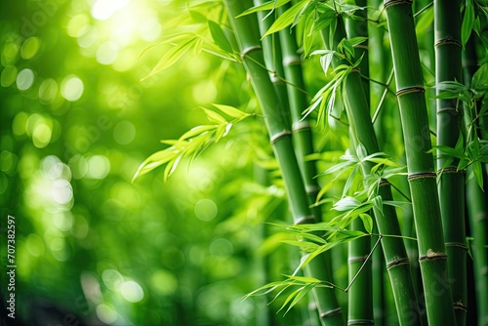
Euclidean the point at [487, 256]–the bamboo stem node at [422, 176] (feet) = 2
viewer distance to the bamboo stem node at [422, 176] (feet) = 6
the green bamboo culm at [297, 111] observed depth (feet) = 7
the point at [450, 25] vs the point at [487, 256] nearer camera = point at [450, 25]
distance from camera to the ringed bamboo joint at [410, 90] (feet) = 6
